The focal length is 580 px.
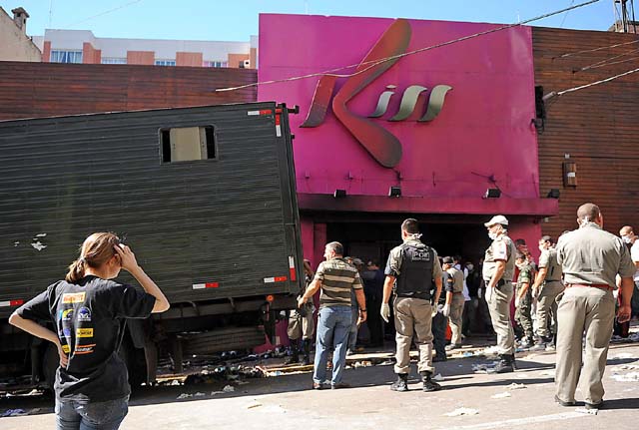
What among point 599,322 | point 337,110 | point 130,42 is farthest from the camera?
point 130,42

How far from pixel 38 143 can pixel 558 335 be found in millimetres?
7052

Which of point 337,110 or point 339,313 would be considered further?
point 337,110

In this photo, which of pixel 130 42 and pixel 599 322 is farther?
pixel 130 42

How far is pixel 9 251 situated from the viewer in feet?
25.5

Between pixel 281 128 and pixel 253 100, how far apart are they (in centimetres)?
642

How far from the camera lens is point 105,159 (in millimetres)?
8102

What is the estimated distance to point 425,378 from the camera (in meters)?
6.88

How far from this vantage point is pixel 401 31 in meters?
14.7

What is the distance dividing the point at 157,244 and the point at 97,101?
313 inches

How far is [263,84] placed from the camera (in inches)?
564

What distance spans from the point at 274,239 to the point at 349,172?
632cm

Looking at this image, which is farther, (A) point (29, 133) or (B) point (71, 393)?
(A) point (29, 133)

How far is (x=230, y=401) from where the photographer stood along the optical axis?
7090 mm

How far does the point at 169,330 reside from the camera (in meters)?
8.22

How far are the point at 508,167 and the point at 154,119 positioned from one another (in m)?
9.74

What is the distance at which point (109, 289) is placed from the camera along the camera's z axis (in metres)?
3.12

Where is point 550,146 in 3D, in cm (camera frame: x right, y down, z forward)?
(612, -182, 1526)

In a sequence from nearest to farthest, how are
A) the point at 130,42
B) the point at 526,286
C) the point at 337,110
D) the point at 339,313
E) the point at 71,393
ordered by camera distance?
the point at 71,393, the point at 339,313, the point at 526,286, the point at 337,110, the point at 130,42

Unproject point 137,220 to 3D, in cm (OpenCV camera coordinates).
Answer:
(-252, 8, 796)

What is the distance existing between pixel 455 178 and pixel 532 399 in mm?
9111

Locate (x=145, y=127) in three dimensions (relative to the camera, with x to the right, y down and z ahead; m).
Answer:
(-2.48, -1.25, 8.20)

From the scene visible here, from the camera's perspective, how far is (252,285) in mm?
8000
